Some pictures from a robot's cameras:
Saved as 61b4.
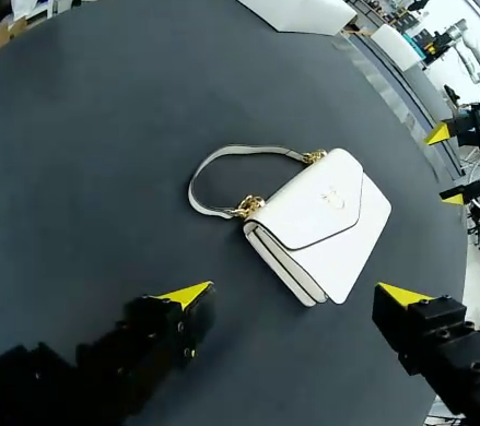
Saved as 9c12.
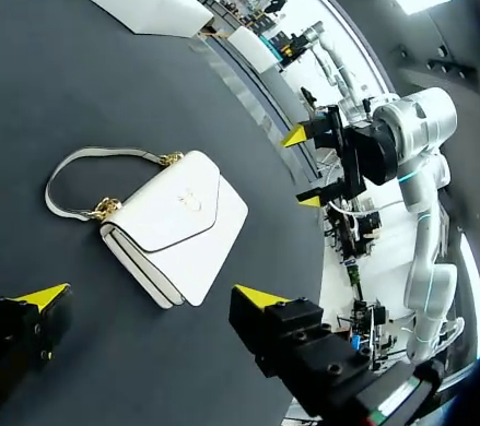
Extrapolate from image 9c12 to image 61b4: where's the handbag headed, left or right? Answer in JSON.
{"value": "right"}
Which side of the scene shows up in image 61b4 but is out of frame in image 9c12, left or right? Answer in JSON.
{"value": "left"}
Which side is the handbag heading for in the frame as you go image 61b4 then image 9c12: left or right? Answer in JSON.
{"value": "left"}
